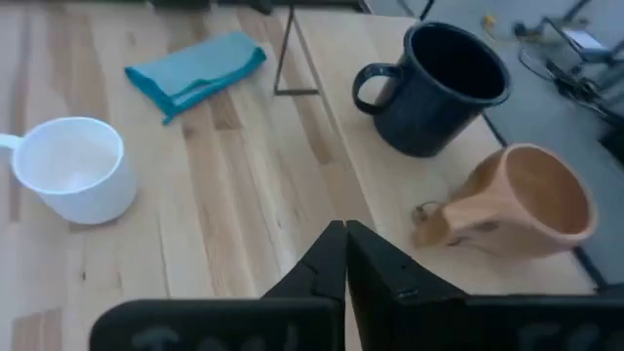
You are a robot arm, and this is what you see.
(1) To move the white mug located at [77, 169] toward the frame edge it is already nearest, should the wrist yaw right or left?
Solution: right
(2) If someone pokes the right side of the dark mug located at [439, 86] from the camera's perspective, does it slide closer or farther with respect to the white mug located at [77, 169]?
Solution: closer
